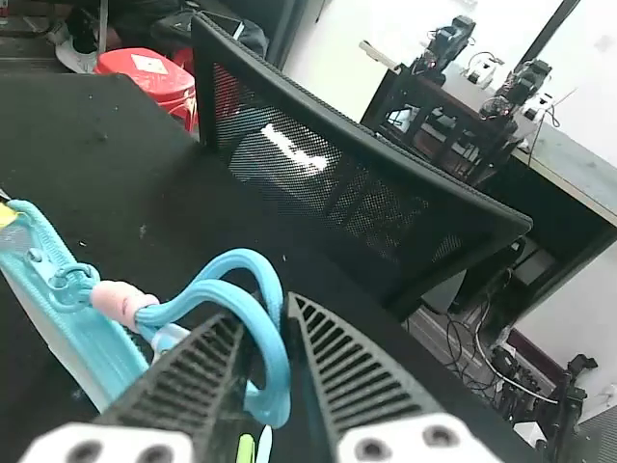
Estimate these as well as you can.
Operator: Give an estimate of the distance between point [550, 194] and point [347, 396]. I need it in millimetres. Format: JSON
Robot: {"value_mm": 1381}
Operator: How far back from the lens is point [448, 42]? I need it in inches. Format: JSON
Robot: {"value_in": 50.9}
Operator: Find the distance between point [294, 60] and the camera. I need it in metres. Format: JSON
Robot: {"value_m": 2.264}
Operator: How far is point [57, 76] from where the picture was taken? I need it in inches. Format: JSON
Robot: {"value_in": 25.9}
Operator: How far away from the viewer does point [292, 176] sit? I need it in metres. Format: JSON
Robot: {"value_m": 0.590}
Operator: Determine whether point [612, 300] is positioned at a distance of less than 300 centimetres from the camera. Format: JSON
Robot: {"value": true}
